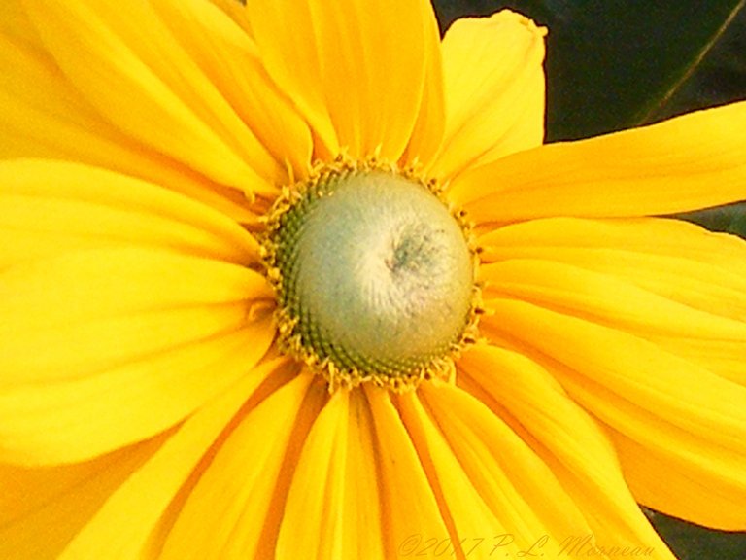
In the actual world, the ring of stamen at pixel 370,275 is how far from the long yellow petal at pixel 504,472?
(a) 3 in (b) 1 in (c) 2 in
b
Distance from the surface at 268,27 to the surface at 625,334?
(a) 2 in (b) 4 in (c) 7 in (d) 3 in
a
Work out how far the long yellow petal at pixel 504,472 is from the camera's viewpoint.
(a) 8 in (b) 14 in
a
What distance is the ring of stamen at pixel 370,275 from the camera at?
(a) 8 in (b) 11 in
a
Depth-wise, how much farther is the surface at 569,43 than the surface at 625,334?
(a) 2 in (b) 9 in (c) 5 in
a
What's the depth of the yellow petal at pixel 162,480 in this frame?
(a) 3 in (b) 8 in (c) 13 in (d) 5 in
b
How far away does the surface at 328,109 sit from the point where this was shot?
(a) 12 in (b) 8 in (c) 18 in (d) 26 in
b
